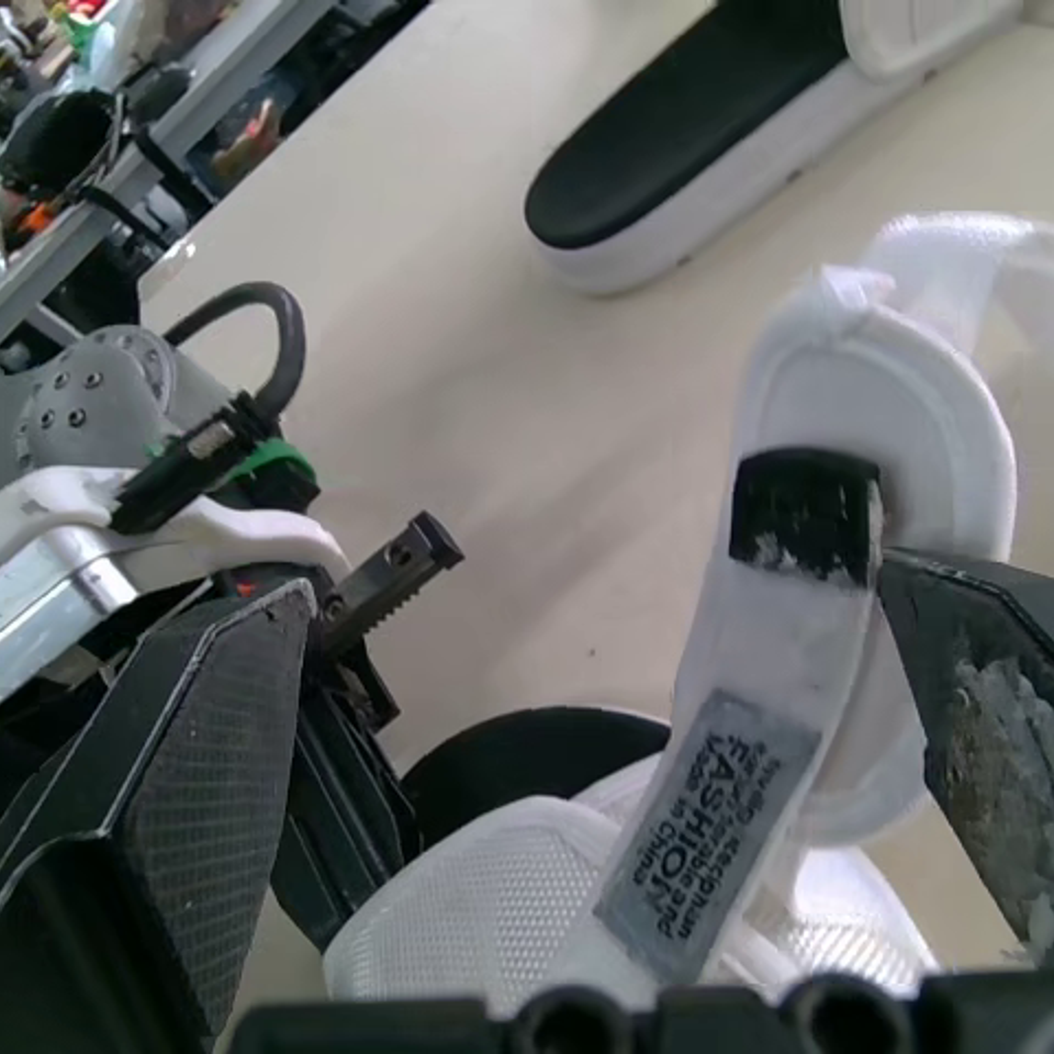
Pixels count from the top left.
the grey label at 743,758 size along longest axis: 38 millimetres
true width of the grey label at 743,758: 16 millimetres
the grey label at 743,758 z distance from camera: 112 millimetres
